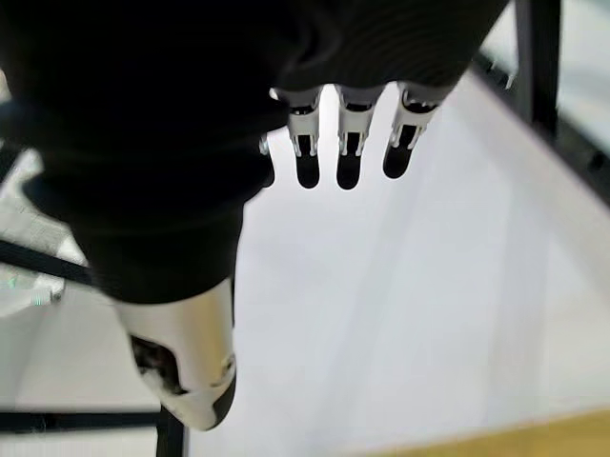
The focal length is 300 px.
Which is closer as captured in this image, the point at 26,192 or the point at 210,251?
the point at 26,192

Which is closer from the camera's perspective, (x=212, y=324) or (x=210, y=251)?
(x=210, y=251)

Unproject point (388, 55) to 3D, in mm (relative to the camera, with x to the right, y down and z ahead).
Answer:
(22, -41, 66)

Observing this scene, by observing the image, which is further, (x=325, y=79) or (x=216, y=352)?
(x=216, y=352)

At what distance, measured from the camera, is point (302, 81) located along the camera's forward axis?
68 mm

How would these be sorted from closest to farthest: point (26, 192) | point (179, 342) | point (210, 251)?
point (26, 192) < point (210, 251) < point (179, 342)

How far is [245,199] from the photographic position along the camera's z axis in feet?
0.209

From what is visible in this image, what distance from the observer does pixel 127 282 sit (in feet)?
0.203

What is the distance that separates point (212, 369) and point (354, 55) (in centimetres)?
10.1

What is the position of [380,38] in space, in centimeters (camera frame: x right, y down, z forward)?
(1.9, -4.2, 6.1)

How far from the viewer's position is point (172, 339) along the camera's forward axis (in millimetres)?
87

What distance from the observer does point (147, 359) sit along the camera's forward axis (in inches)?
3.65

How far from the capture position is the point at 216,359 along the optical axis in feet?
0.333

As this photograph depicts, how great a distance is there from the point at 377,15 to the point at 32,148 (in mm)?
65

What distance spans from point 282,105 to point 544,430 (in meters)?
0.272

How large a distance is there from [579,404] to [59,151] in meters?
0.306

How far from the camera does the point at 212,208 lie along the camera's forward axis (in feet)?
0.195

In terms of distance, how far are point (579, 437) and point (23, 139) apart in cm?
28.9

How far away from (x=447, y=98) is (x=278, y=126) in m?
0.448

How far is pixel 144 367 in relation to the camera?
3.77 inches

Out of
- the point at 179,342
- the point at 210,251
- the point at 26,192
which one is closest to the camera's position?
the point at 26,192

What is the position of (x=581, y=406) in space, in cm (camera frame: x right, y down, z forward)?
(19.8, 11.1, 19.8)

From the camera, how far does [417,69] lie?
0.228ft
